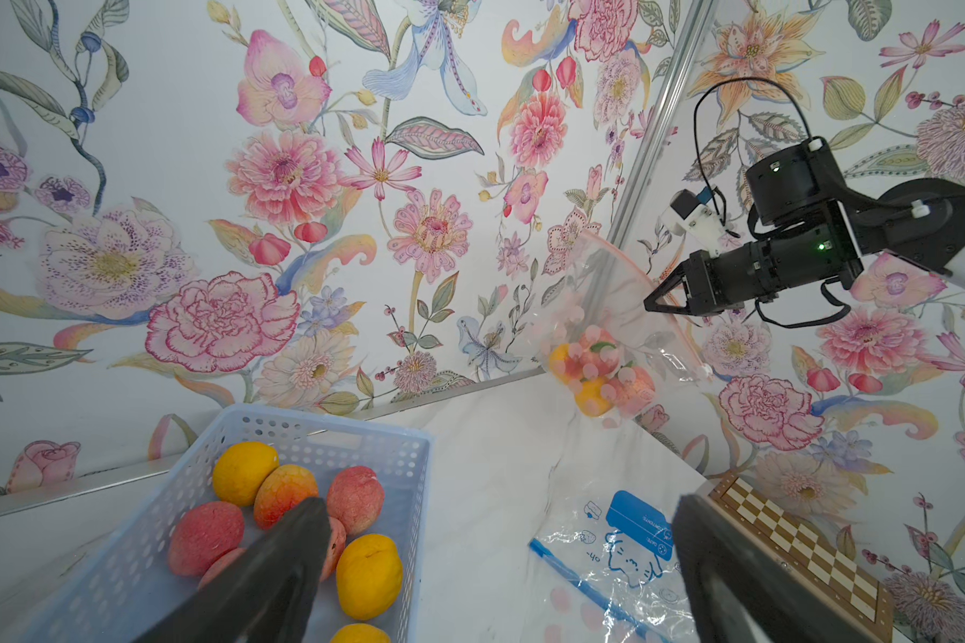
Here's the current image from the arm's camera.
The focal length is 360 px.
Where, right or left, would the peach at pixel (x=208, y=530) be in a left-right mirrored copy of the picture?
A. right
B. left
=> A
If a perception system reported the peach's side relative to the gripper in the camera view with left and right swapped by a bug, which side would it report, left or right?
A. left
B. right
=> B
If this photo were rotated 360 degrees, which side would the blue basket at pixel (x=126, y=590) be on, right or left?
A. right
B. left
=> B
